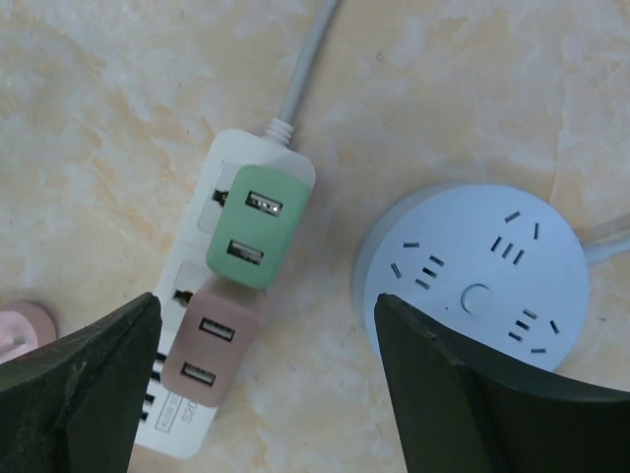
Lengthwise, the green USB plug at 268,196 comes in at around 4.1 centimeters.
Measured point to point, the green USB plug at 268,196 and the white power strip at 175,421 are 12.8 centimeters apart.
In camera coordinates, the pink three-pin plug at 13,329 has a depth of 21.0 centimeters.
